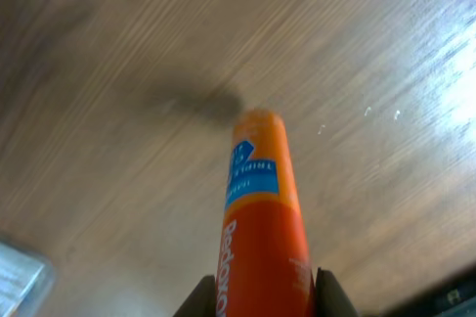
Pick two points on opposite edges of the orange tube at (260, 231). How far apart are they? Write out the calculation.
Real size ≈ 2.3 cm
Edges: (223, 231), (303, 231)
Apparent size = 303 - 223 = 80 px
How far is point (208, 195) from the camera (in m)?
0.220
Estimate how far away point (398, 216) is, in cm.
22.7
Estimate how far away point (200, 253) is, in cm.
24.9
